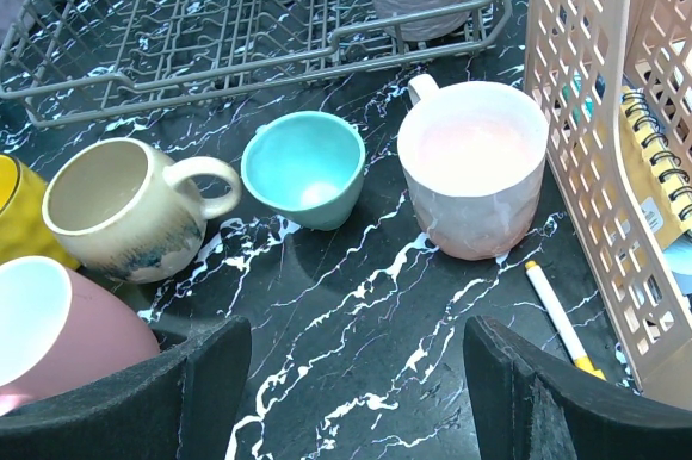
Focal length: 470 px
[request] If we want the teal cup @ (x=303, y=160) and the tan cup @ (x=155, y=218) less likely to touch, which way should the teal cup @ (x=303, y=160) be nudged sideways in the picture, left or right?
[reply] Right
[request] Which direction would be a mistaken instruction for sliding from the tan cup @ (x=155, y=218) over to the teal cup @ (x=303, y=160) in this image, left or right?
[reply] Left
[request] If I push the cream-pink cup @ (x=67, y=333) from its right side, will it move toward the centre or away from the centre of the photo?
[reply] Away from the centre
